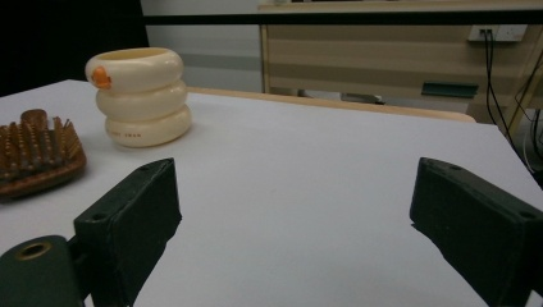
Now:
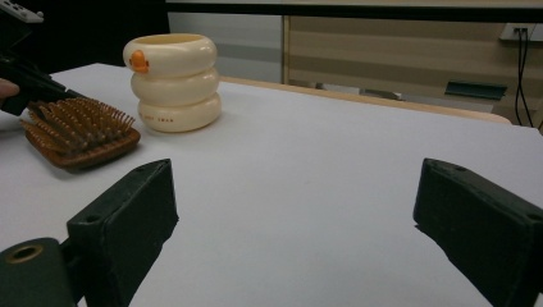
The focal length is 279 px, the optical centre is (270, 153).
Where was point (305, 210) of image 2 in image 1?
[272, 220]
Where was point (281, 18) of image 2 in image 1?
[258, 27]
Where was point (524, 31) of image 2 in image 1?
[489, 32]
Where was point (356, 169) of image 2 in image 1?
[326, 175]
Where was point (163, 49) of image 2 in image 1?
[125, 64]
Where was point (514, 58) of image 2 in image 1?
[482, 57]
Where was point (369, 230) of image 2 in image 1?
[335, 237]
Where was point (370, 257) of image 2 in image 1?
[336, 265]
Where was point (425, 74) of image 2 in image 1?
[402, 77]
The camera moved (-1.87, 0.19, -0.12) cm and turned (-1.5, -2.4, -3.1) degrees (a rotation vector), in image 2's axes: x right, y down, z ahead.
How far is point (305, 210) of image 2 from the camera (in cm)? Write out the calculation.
Match in image 1: (272, 220)
Lens distortion: small
Corrected for the turn = (272, 220) rotated by (1.5, 2.4, 3.1) degrees = (280, 213)
Parallax in x = 280 - 305 = -25 px
Pixels from centre = 280 - 270 = 10 px
Depth = (focal length * move right - pixels from centre * move ahead) / parallax = (279 * (-1.87) - 10 * (-0.12)) / (-25) = (-521.73 - (-1.2)) / (-25) = -520.53 / (-25) = 20.8 cm
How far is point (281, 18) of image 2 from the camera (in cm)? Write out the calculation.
Match in image 1: (258, 27)
Lens distortion: small
Corrected for the turn = (258, 27) rotated by (1.5, 2.4, 3.1) degrees = (277, 18)
Parallax in x = 277 - 281 = -4 px, too small to triangulate
Depth by eye ≈ 140.2 cm
